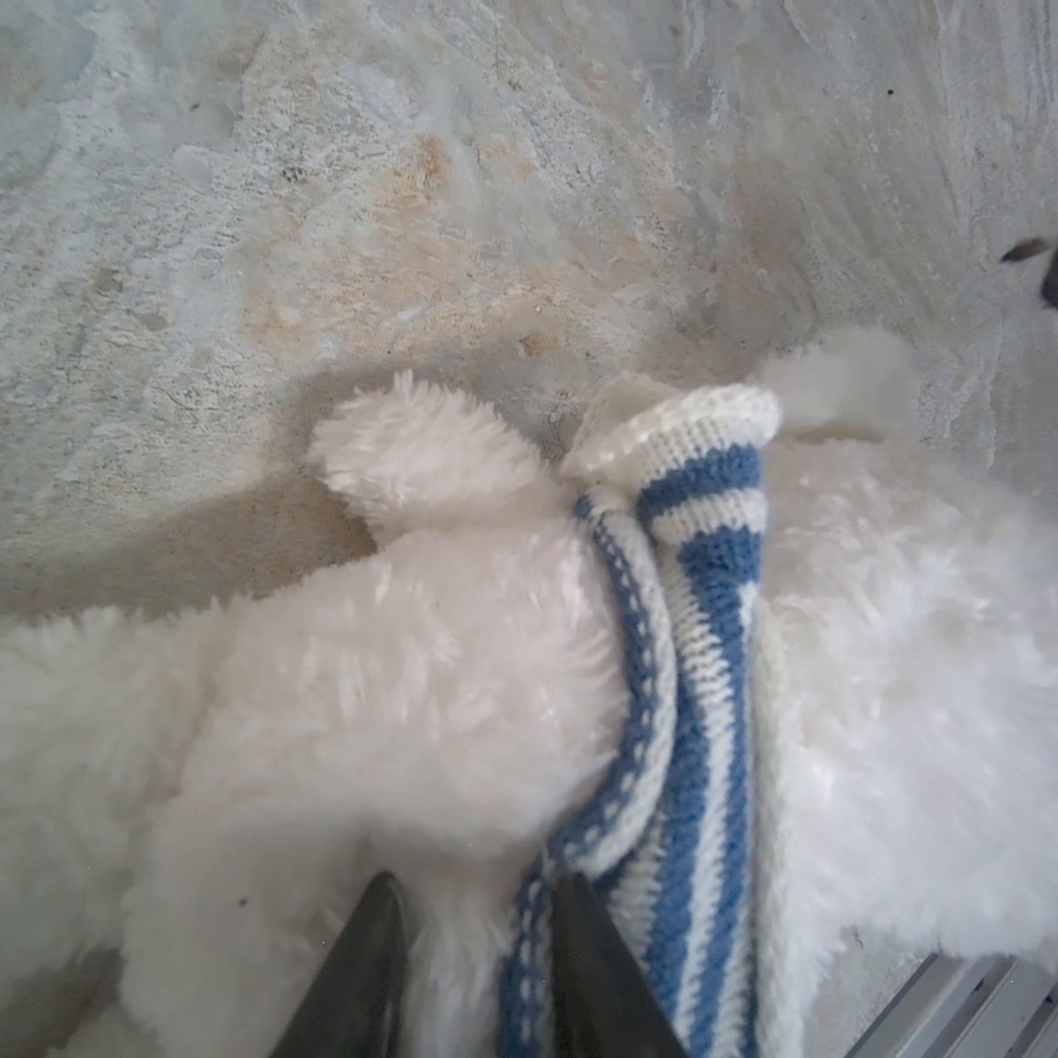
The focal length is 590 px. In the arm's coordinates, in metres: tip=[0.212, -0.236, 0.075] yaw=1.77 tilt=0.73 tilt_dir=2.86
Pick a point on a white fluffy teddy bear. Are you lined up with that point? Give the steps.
White fluffy teddy bear: at (972, 718)
Going straight down, the gripper lands at: (469, 906)
Error right in the picture ≈ 0.086 m
Error up in the picture ≈ 0.027 m
Picture right, in the arm's axes = (cos(yaw), sin(yaw)) = (cos(1.77), sin(1.77)) = (-0.198, 0.980)
Picture up, in the arm's axes = (-sin(yaw), cos(yaw)) = (-0.980, -0.198)
Move = error right · picture right + error up · picture up = 0.086 · (-0.198, 0.980) + 0.027 · (-0.980, -0.198) = (-0.043, 0.079) m
Target = tip + move = (0.212, -0.236) + (-0.043, 0.079) = (0.169, -0.157) m
Distance to move = √((-0.043)² + 0.079²) = 0.090 m
Lined up (within 0.02 m)? 0.090 ≥ 0.02, so no
